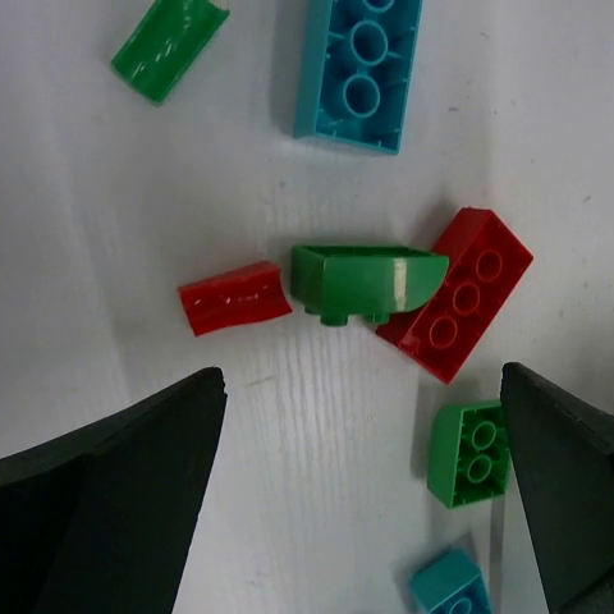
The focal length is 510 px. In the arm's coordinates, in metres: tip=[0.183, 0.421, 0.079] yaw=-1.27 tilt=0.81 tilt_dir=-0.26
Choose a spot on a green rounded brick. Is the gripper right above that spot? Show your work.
Green rounded brick: pixel (363, 282)
Going straight down, the gripper lands at: (301, 337)
Offset right in the image: about 0.010 m
Offset up in the image: about 0.025 m
Image right, in the arm's axes = (cos(yaw), sin(yaw)) = (cos(-1.27), sin(-1.27)) = (0.296, -0.955)
Image up, in the arm's axes = (-sin(yaw), cos(yaw)) = (0.955, 0.296)
Move = offset right * image right + offset up * image up = 0.010 * (0.296, -0.955) + 0.025 * (0.955, 0.296) = (0.027, -0.002) m
New position = tip + move = (0.183, 0.421) + (0.027, -0.002) = (0.210, 0.419) m
Distance to move = sqrt(0.027^2 + (-0.002)^2) = 0.027 m
Lined up (within 0.02 m)? 0.027 >= 0.02, so no
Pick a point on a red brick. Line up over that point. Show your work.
Red brick: pixel (459, 307)
Going straight down, the gripper lands at: (301, 337)
Offset right in the image: about 0.058 m
Offset up in the image: about 0.009 m
Image right, in the arm's axes = (cos(yaw), sin(yaw)) = (cos(-1.27), sin(-1.27)) = (0.296, -0.955)
Image up, in the arm's axes = (-sin(yaw), cos(yaw)) = (0.955, 0.296)
Move = offset right * image right + offset up * image up = 0.058 * (0.296, -0.955) + 0.009 * (0.955, 0.296) = (0.026, -0.053) m
New position = tip + move = (0.183, 0.421) + (0.026, -0.053) = (0.209, 0.368) m
Distance to move = sqrt(0.026^2 + (-0.053)^2) = 0.059 m
Lined up already (within 0.02 m)? 0.059 >= 0.02, so no
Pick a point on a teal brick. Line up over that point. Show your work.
Teal brick: pixel (358, 70)
Going straight down, the gripper lands at: (301, 337)
Offset right in the image: about 0.015 m
Offset up in the image: about 0.092 m
Image right, in the arm's axes = (cos(yaw), sin(yaw)) = (cos(-1.27), sin(-1.27)) = (0.296, -0.955)
Image up, in the arm's axes = (-sin(yaw), cos(yaw)) = (0.955, 0.296)
Move = offset right * image right + offset up * image up = 0.015 * (0.296, -0.955) + 0.092 * (0.955, 0.296) = (0.092, 0.013) m
New position = tip + move = (0.183, 0.421) + (0.092, 0.013) = (0.275, 0.434) m
Distance to move = sqrt(0.092^2 + 0.013^2) = 0.093 m
Lined up already (within 0.02 m)? 0.093 >= 0.02, so no
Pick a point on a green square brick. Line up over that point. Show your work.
Green square brick: pixel (473, 454)
Going straight down, the gripper lands at: (301, 337)
Offset right in the image: about 0.069 m
Offset up in the image: about -0.058 m
Image right, in the arm's axes = (cos(yaw), sin(yaw)) = (cos(-1.27), sin(-1.27)) = (0.296, -0.955)
Image up, in the arm's axes = (-sin(yaw), cos(yaw)) = (0.955, 0.296)
Move = offset right * image right + offset up * image up = 0.069 * (0.296, -0.955) + (-0.058) * (0.955, 0.296) = (-0.035, -0.083) m
New position = tip + move = (0.183, 0.421) + (-0.035, -0.083) = (0.148, 0.338) m
Distance to move = sqrt((-0.035)^2 + (-0.083)^2) = 0.090 m
Lined up already (within 0.02 m)? 0.090 >= 0.02, so no
